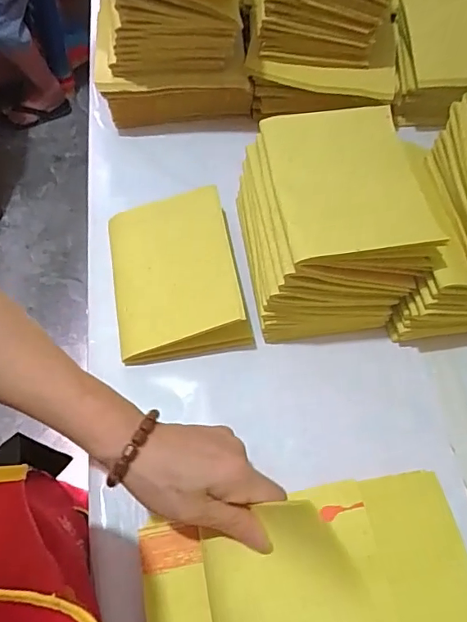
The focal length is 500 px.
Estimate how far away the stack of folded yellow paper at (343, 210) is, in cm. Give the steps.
Endpoints: (346, 109), (345, 333)
Actual span ≈ 19.7 cm
Span in the image = √((346 - 345)² + (333 - 109)²) = 224 px
Depth = focal length · actual span / span in the image = 500 · 19.7 / 224 = 44.0 cm
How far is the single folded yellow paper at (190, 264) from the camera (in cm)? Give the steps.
Endpoints: (162, 199), (189, 356)
Actual span ≈ 14.6 cm
Span in the image = √((189 - 162)² + (356 - 199)²) = 159 px
Depth = focal length · actual span / span in the image = 500 · 14.6 / 159 = 45.9 cm
